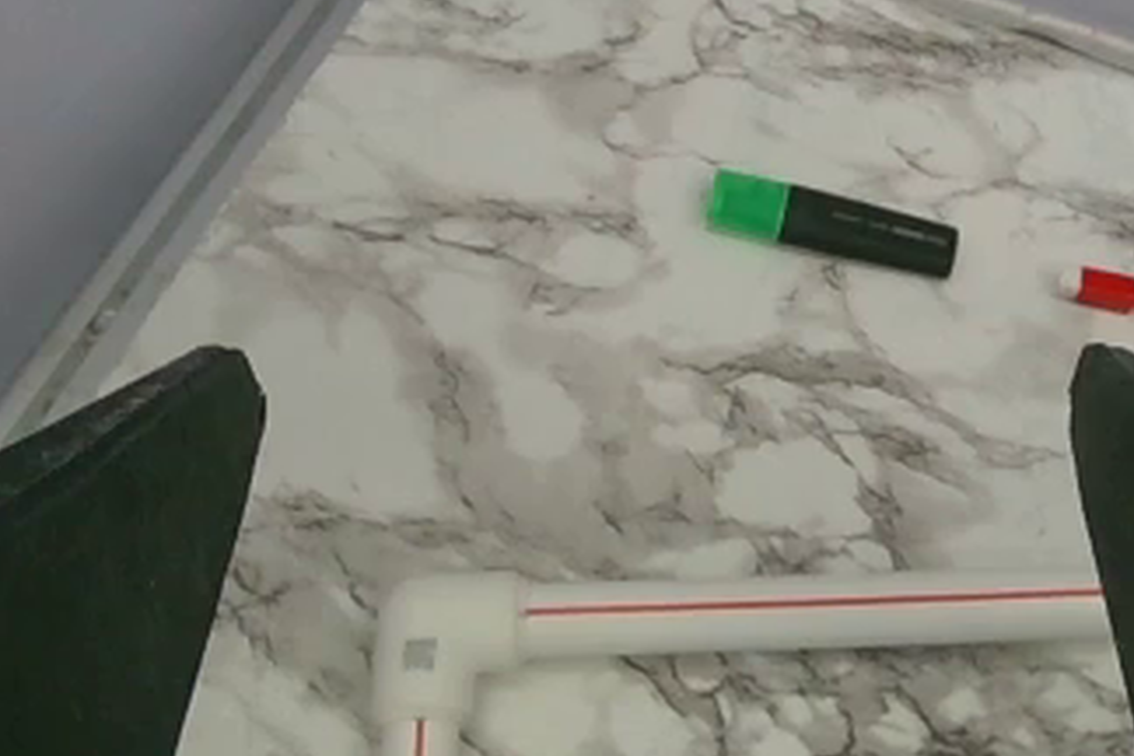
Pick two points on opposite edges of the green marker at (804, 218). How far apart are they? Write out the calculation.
Actual span: about 10.5 cm
Edges: (708, 197), (954, 253)
Span in pixels = sqrt((954 - 708)^2 + (253 - 197)^2) = 252 px
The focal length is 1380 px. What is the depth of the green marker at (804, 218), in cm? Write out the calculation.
Depth = focal length * actual span / span in pixels = 1380 * 10.5 / 252 = 57.5 cm
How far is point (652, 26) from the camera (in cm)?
63.9
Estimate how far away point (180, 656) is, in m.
0.128
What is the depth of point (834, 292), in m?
0.569
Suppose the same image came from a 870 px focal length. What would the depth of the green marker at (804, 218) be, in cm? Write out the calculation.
Depth = focal length * actual span / span in pixels = 870 * 10.5 / 252 = 36.2 cm
